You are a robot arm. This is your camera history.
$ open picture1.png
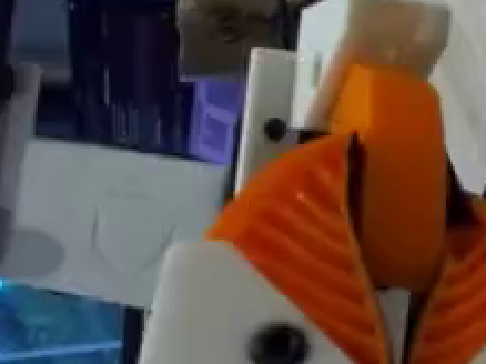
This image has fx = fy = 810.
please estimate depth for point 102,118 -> 2.21 m
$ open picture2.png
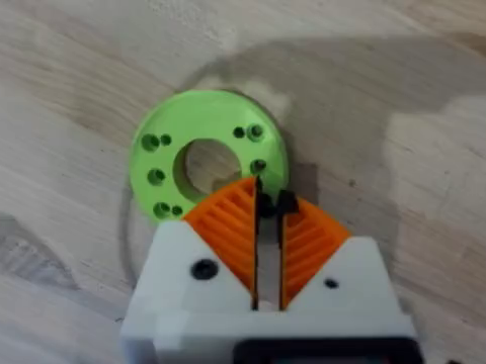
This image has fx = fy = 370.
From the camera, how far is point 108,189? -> 0.23 m
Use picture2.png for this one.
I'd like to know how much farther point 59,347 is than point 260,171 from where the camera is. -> 0.07 m
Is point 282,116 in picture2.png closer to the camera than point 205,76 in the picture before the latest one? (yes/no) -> yes
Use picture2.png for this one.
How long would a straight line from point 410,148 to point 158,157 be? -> 0.14 m
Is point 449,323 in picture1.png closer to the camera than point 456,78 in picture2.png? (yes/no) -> yes
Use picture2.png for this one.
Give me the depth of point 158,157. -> 0.20 m
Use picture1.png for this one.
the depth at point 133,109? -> 2.19 m
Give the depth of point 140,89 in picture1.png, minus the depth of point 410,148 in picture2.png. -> 1.94 m
